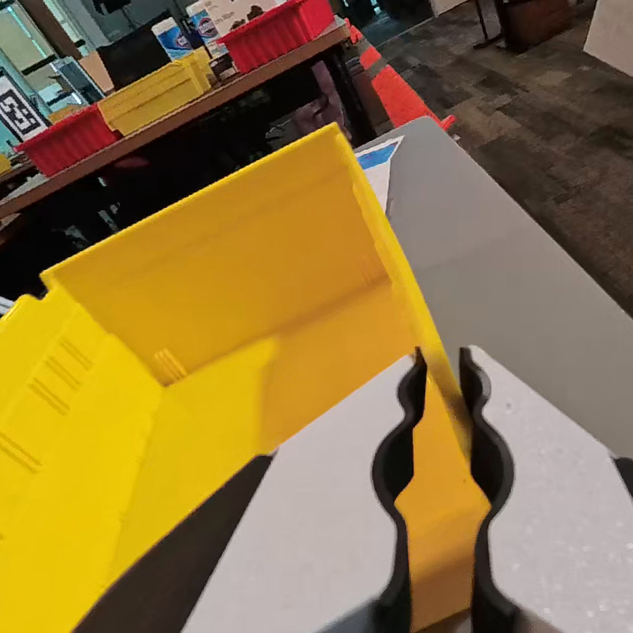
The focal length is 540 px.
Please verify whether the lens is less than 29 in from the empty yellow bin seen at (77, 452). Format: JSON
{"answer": true}
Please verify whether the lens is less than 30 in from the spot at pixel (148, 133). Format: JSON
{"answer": false}
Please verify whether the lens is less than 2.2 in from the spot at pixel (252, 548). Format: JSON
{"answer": false}
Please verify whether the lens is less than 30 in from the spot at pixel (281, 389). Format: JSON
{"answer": true}
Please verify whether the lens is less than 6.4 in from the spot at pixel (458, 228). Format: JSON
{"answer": false}
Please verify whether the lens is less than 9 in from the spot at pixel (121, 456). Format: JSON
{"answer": false}
